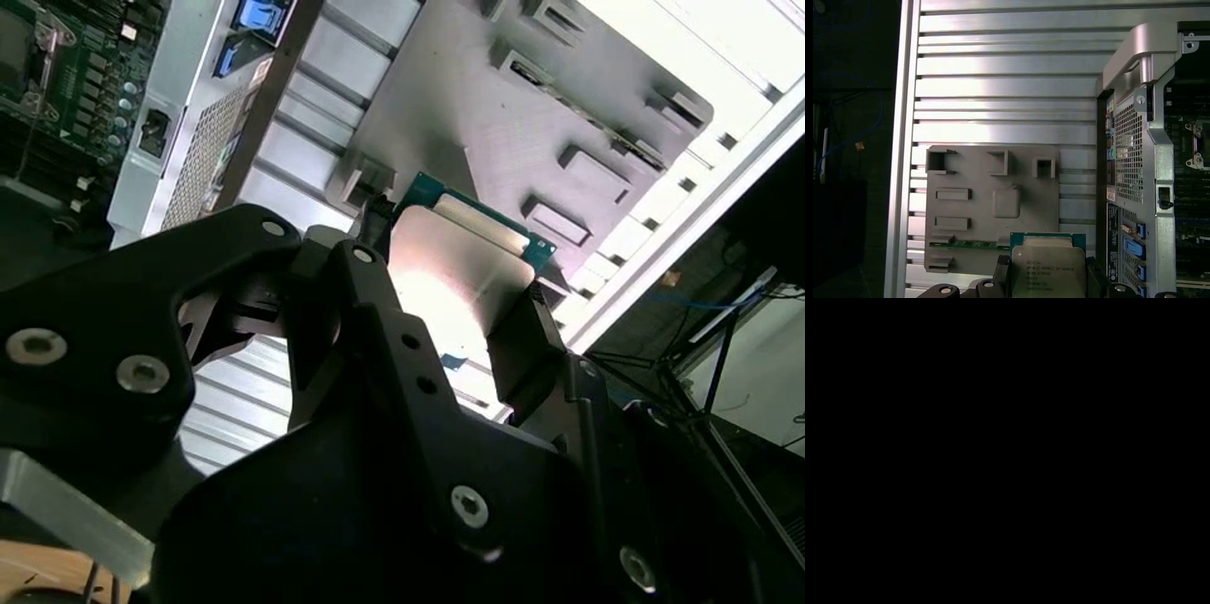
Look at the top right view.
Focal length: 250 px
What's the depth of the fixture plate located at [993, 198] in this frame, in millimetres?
Depth: 261 millimetres.
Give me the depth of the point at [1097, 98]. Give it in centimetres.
38.2 centimetres, roughly.
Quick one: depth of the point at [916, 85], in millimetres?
Approximately 433 millimetres.
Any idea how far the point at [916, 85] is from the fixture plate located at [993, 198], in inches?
They're about 11.2 inches apart.
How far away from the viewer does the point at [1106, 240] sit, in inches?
I'd say 14.4 inches.
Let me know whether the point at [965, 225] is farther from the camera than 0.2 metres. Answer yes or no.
Yes
